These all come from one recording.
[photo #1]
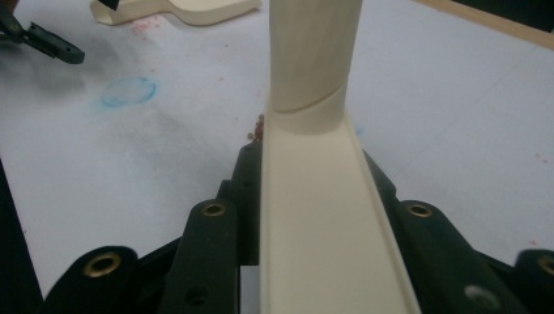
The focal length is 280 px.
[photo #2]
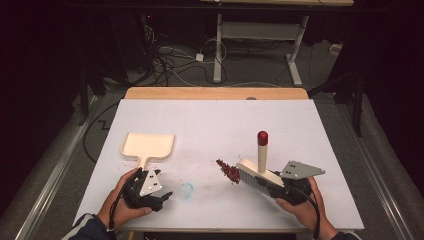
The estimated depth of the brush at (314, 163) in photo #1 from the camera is 8.9 centimeters.
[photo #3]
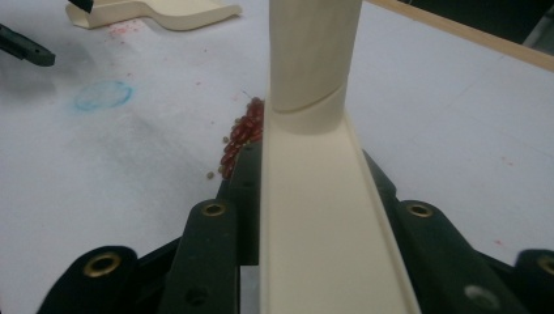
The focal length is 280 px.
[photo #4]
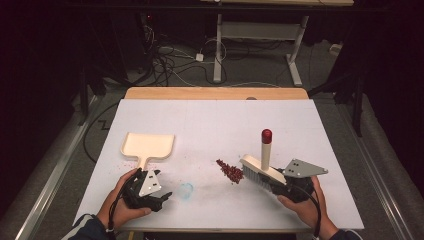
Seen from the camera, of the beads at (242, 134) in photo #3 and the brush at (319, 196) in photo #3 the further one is the beads.
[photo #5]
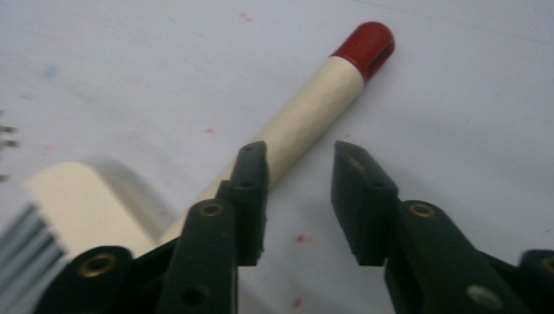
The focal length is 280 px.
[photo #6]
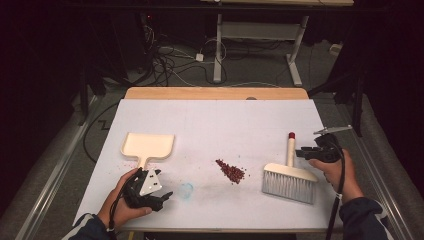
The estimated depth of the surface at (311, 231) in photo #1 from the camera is 7.1 centimeters.
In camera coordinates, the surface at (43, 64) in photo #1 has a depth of 29.1 centimeters.
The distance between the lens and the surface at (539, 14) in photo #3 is 122.1 centimeters.
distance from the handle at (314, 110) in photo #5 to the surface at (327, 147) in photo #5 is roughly 2.1 centimeters
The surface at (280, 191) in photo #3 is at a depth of 8.1 centimeters.
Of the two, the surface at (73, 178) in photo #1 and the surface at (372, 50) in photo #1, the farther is the surface at (372, 50) in photo #1.
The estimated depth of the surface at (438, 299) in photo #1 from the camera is 5.1 centimeters.
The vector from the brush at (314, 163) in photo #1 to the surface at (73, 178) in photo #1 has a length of 19.2 centimeters.
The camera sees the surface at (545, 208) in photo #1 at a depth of 18.7 centimeters.
